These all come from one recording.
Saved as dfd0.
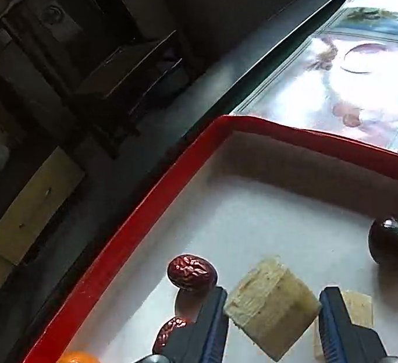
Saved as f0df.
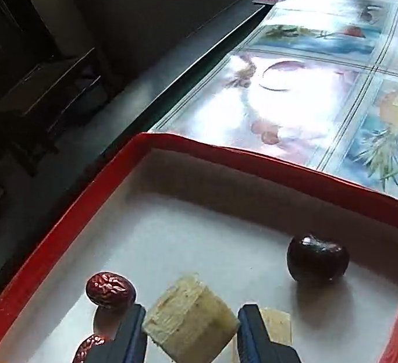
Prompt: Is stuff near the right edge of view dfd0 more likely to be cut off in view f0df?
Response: no

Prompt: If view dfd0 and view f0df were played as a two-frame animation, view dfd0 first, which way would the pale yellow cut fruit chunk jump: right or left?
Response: left

